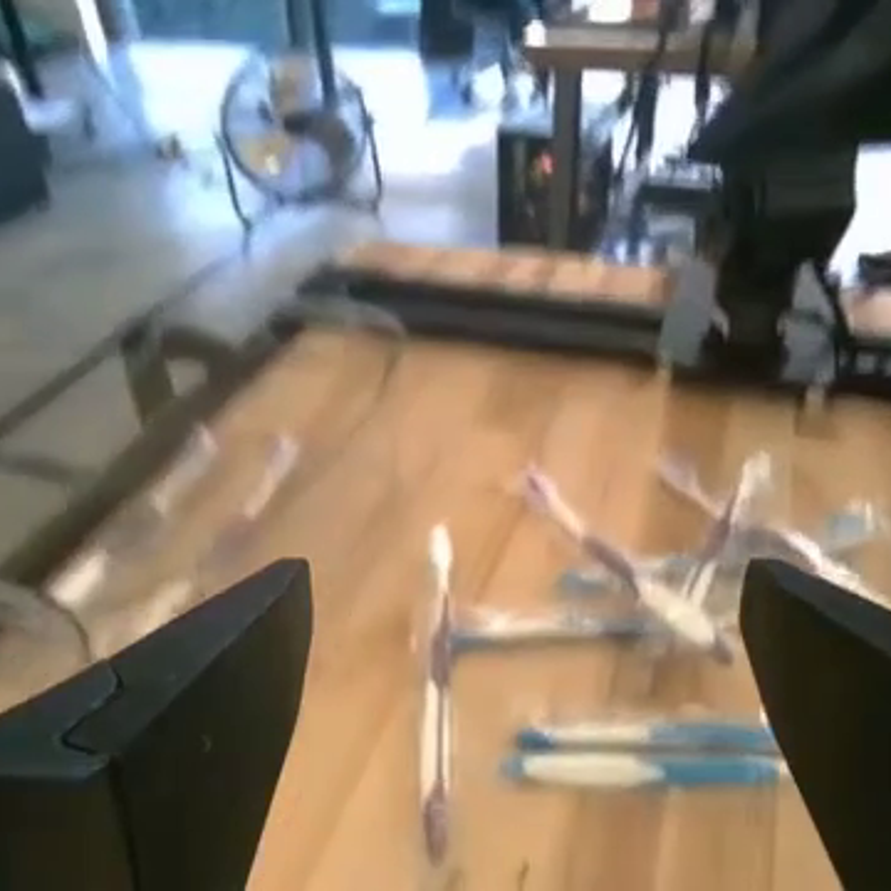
Based on this wrist cam shot, is the toothbrush at x=558, y=768 left of where the TCP is now? Reply YES or NO.
Answer: NO
Which way, up or down in the wrist camera picture, should the jaws move so they point straight at the toothbrush at x=558, y=768?
Answer: down
camera to the toothbrush at x=558, y=768 distance pls
Report lengths in inches. Leave out the unit.
Answer: 13.8
